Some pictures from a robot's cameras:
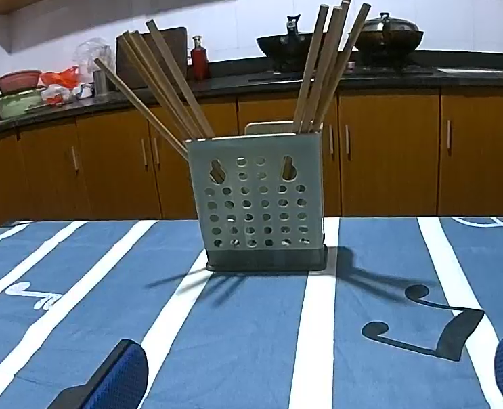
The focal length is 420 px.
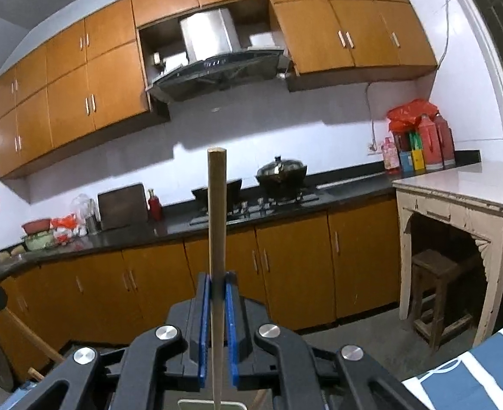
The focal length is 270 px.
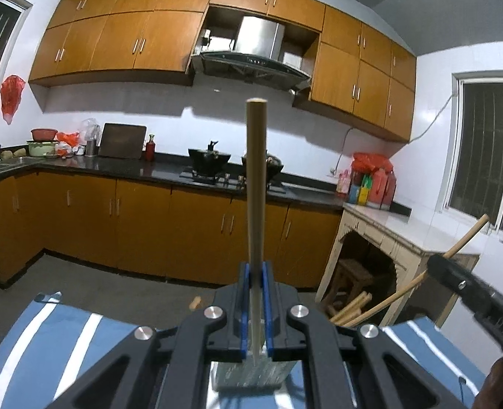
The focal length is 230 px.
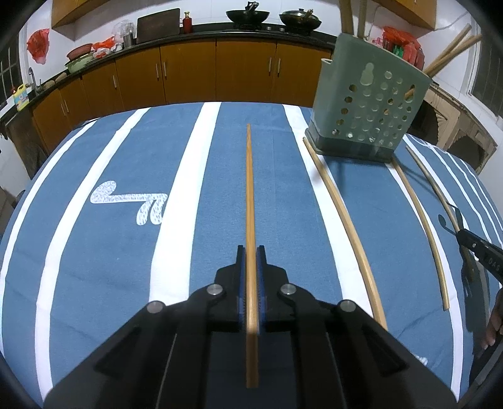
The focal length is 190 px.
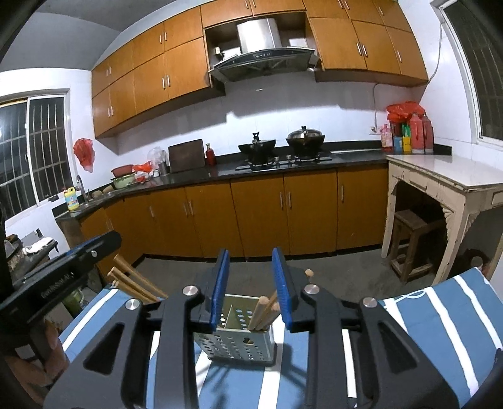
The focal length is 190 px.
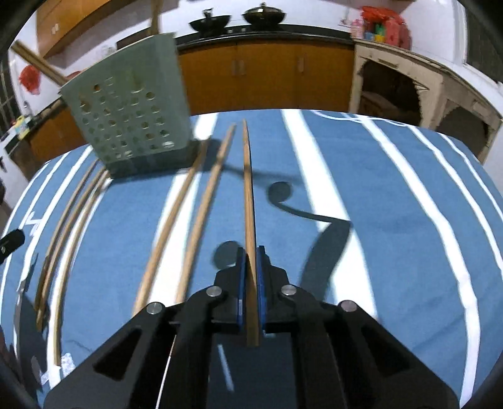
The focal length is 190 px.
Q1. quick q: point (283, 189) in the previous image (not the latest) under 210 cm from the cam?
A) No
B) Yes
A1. B

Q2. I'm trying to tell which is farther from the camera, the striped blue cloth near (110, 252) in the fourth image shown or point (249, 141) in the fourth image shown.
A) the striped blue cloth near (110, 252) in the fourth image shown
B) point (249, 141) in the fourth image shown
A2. B

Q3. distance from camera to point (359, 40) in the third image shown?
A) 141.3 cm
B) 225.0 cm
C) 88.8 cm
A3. A

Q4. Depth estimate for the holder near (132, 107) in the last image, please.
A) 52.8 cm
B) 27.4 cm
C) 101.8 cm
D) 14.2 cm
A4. D

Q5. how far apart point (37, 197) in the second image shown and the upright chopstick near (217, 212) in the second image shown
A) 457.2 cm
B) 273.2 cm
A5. B

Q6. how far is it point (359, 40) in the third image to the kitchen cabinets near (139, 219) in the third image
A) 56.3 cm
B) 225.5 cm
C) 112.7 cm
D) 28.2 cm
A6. B

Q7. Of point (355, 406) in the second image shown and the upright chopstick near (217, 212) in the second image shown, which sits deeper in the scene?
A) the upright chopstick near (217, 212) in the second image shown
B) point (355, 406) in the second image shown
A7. A

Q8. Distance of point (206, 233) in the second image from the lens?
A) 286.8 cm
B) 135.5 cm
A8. B

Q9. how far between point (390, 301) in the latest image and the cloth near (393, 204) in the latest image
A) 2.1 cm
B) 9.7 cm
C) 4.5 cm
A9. B

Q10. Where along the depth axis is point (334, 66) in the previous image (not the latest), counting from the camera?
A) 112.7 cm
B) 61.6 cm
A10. A

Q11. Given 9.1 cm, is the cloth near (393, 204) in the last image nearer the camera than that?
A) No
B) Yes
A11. A

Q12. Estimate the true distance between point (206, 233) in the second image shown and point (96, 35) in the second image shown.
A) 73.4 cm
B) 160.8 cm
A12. B

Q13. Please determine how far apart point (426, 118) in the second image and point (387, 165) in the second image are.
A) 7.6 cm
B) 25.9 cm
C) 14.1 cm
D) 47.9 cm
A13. D

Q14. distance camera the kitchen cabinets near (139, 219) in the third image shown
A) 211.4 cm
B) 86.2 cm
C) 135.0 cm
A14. C

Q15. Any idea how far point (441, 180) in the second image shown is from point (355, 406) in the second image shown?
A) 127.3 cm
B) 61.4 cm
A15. A

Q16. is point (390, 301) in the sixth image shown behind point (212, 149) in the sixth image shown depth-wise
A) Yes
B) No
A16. B

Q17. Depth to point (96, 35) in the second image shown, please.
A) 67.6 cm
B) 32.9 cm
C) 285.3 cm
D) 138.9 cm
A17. D

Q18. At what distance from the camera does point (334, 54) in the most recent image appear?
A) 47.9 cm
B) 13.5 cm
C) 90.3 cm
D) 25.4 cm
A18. C

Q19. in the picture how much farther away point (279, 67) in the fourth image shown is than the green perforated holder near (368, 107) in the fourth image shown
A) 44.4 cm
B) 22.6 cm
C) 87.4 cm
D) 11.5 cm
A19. C

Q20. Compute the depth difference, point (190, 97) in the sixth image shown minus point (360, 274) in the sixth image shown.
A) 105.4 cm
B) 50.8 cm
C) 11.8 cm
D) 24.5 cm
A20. A

